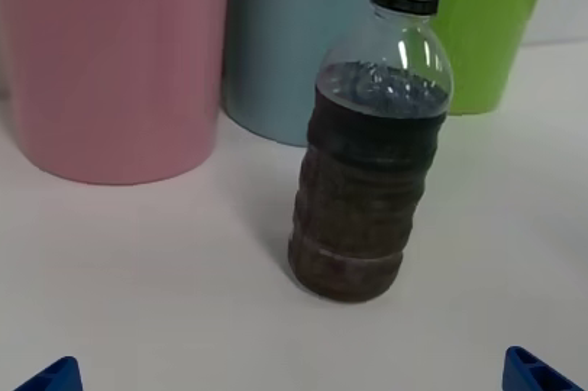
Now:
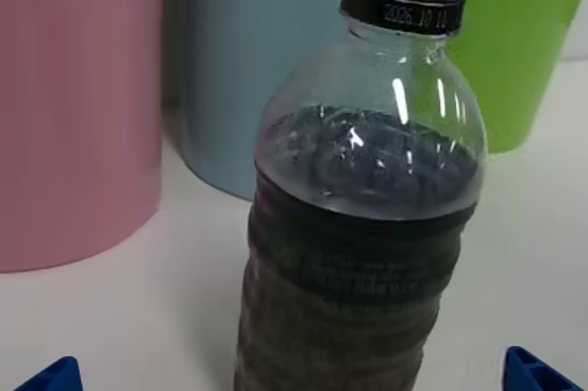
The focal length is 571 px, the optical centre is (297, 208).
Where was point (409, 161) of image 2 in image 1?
[407, 90]
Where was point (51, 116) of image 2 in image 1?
[162, 70]
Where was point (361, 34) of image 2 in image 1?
[381, 14]
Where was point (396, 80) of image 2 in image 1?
[400, 42]
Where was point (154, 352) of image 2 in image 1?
[230, 234]
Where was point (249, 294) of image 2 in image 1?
[307, 177]
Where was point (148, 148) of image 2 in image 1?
[215, 99]
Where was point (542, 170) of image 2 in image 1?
[510, 128]
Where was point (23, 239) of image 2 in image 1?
[134, 159]
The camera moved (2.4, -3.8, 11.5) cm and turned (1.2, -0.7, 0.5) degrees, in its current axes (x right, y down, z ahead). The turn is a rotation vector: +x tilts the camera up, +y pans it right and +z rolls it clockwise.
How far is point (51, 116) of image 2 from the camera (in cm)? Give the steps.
In image 1: (162, 70)
Lens distortion: small
With the camera's turn undone = (162, 70) rotated by (-1.2, 0.7, -0.5) degrees = (169, 84)
Disparity in x = 169 - 51 = 118 px
Pixels from centre = 169 - 297 = -128 px
Depth = (focal length · move right - pixels from centre · move ahead) / disparity = (571 · 2.4 - (-128) · 11.5) / 118 = (1370.4 - (-1472)) / 118 = 2842.4 / 118 = 24.1 cm
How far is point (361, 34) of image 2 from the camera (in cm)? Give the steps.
In image 1: (381, 14)
Lens distortion: small
With the camera's turn undone = (381, 14) rotated by (-1.2, 0.7, -0.5) degrees = (386, 26)
Disparity in x = 386 - 361 = 25 px
Pixels from centre = 386 - 297 = 89 px
Depth = (focal length · move right - pixels from centre · move ahead) / disparity = (571 · 2.4 - 89 · 11.5) / 25 = (1370.4 - 1023.5) / 25 = 346.9 / 25 = 13.9 cm
